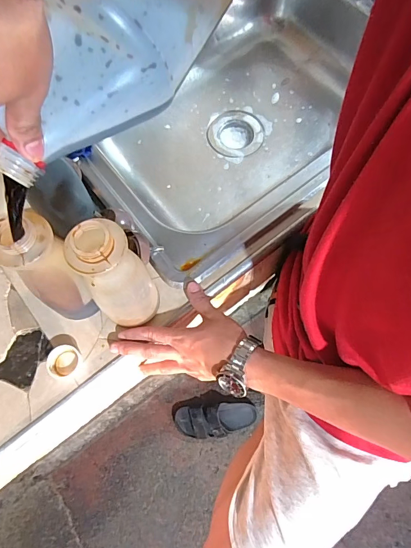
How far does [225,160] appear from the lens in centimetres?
74.0

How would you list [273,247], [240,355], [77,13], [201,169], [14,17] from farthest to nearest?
[201,169]
[273,247]
[240,355]
[77,13]
[14,17]

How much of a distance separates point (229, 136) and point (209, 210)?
19.1 cm

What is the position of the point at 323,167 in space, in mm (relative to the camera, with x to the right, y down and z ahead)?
(175, -159, 556)

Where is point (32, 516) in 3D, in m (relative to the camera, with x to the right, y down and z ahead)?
(-0.528, 0.741, 1.120)

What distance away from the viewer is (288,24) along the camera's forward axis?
783 mm

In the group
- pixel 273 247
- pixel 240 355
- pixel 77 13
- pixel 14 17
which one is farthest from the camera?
pixel 273 247

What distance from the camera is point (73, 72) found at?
27.3cm

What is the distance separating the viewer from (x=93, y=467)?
1194 mm

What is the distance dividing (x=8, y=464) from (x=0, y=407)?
6.9 cm

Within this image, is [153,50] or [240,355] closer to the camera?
[153,50]

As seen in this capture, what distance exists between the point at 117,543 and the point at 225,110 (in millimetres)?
1260

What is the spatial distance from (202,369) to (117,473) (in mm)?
949

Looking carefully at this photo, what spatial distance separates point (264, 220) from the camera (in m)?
0.537

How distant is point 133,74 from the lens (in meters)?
0.273

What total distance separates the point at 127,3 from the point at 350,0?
0.649 m

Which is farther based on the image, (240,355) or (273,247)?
(273,247)

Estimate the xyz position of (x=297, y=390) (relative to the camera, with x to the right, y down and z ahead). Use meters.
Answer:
(0.099, 0.125, 0.394)

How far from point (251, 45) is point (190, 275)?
0.575 meters

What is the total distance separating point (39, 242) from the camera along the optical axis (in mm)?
348

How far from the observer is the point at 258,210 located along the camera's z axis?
1.794 feet

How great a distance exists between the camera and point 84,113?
0.928 ft

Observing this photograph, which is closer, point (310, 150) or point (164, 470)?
point (310, 150)
